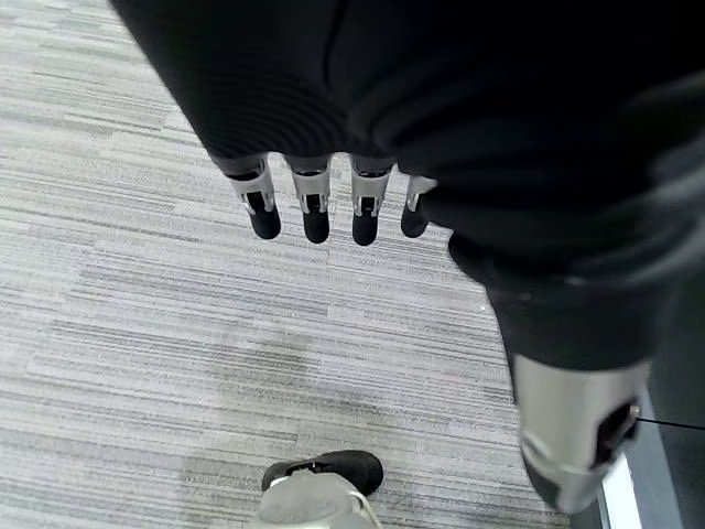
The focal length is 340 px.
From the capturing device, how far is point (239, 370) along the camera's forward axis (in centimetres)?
61.1

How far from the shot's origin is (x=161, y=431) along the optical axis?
550 mm

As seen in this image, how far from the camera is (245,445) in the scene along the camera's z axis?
55.8 centimetres

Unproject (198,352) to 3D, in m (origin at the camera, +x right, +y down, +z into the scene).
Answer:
(-0.293, 0.120, 0.617)

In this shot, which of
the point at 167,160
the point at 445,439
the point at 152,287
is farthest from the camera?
the point at 167,160

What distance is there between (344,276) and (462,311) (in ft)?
0.860

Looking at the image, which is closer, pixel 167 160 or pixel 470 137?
pixel 470 137

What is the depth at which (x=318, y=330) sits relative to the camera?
2.194 ft

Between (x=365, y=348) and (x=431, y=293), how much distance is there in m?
0.194

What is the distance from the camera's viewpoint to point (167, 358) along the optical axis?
0.604 m

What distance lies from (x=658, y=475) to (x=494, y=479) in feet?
0.749

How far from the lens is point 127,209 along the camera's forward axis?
2.425 feet

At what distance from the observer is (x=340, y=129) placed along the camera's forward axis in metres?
0.078

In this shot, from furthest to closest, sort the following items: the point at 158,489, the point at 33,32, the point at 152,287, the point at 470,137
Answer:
the point at 33,32 → the point at 152,287 → the point at 158,489 → the point at 470,137

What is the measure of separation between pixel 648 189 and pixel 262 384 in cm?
63.2

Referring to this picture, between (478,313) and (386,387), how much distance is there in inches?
10.32

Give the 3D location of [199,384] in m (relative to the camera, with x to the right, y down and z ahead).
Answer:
(-0.279, 0.170, 0.592)

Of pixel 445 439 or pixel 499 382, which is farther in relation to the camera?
pixel 499 382

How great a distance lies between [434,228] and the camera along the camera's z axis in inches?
32.59

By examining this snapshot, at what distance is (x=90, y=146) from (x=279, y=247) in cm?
53.2

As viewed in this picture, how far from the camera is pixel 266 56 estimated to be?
0.179 feet

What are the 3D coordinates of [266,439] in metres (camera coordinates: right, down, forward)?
(-0.159, 0.254, 0.567)

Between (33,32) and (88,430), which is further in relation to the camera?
(33,32)
